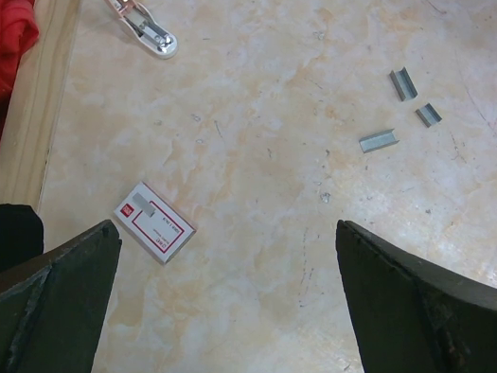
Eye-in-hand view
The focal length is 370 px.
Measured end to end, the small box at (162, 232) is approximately 0.068 m.
